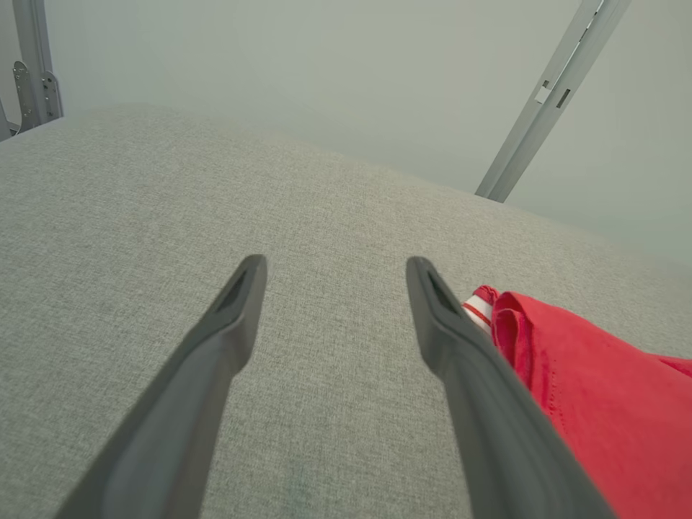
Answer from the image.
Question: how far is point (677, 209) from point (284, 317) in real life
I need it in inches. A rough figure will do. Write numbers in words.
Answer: thirty-seven inches

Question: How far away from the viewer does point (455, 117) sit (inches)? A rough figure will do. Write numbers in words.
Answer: twenty-eight inches

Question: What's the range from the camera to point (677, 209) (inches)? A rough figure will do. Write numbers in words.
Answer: thirty-one inches

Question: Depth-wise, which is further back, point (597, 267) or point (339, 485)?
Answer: point (597, 267)

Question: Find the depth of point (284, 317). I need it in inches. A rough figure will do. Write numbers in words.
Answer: eight inches

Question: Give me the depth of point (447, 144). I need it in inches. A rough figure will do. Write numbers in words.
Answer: twenty-nine inches

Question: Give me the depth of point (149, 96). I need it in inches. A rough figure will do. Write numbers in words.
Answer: twenty-eight inches

